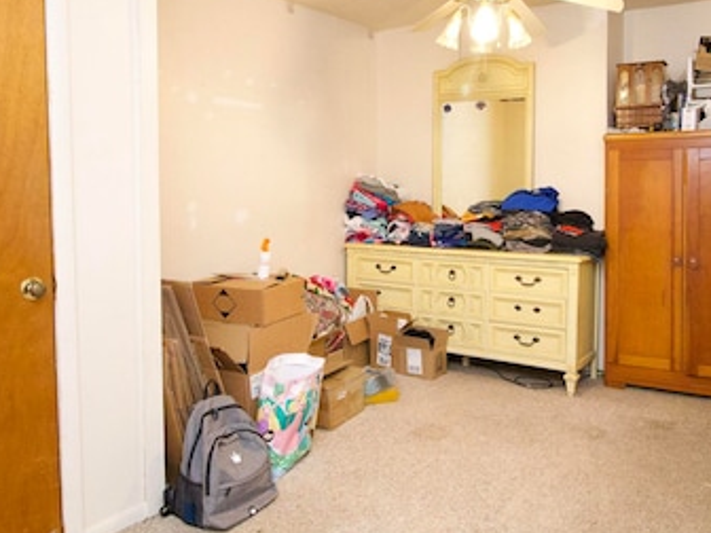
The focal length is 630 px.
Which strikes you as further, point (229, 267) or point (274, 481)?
point (229, 267)

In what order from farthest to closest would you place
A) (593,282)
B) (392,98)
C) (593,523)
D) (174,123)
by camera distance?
(392,98) → (593,282) → (174,123) → (593,523)

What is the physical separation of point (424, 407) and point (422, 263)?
3.38 feet

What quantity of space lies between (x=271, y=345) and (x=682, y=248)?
2428mm

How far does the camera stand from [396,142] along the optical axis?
191 inches

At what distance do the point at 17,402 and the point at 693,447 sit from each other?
9.39 feet

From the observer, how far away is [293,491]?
2.75 m

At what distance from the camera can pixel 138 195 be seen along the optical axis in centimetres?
246

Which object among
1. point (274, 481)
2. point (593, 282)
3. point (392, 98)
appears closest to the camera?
point (274, 481)

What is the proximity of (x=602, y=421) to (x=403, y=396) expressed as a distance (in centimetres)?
114

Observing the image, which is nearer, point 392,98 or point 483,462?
point 483,462

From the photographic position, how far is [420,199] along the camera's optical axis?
4.78 metres

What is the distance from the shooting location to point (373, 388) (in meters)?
3.85

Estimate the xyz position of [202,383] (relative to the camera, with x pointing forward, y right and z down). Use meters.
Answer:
(3.00, -0.68, 0.52)

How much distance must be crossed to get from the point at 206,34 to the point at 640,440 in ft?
10.3

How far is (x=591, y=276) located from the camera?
397 centimetres

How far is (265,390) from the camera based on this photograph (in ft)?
9.52

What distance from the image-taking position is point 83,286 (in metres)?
2.35

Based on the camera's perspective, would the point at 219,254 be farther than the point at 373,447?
Yes

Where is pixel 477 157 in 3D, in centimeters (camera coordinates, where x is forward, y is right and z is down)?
(447, 89, -80)

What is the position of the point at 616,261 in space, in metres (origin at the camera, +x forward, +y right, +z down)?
(3.82, 1.64, -0.04)

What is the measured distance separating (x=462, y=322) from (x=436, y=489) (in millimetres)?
1615

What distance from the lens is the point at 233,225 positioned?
383 centimetres
